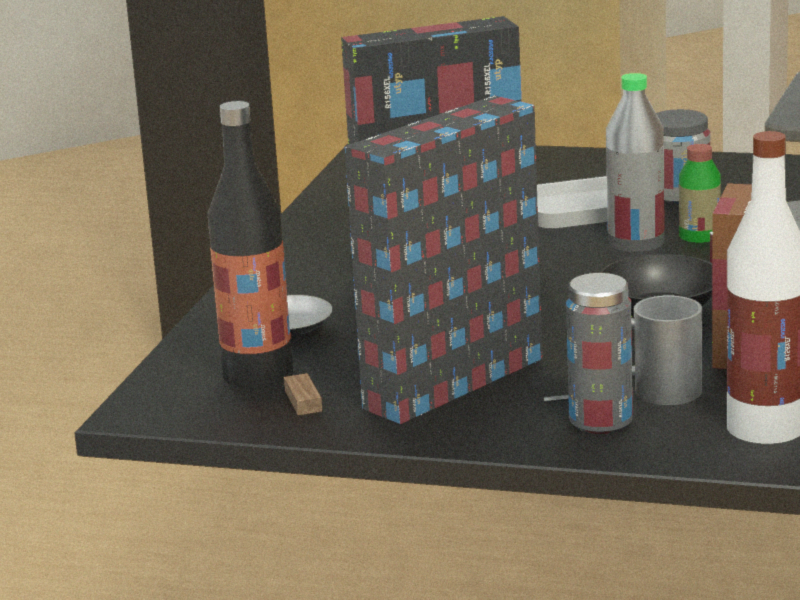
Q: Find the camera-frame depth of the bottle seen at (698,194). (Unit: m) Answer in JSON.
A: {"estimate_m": 2.52}
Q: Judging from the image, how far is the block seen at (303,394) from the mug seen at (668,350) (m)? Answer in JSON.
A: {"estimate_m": 0.38}
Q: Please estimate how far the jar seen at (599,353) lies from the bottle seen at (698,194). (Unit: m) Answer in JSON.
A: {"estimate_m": 0.55}
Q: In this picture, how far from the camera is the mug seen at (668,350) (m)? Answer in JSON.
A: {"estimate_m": 2.10}
